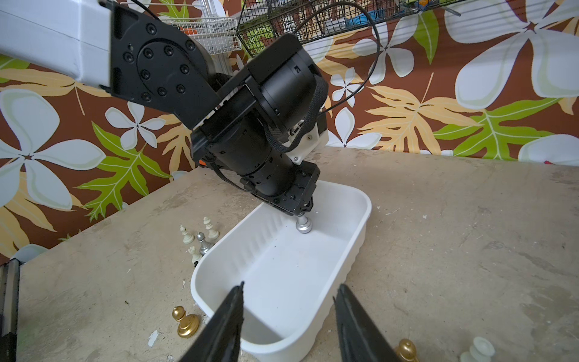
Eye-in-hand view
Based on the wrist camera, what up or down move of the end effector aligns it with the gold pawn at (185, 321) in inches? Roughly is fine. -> You need 7 inches down.
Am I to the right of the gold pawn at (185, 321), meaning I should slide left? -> Yep
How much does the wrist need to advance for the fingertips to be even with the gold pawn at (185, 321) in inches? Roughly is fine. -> I'd say 4 inches.
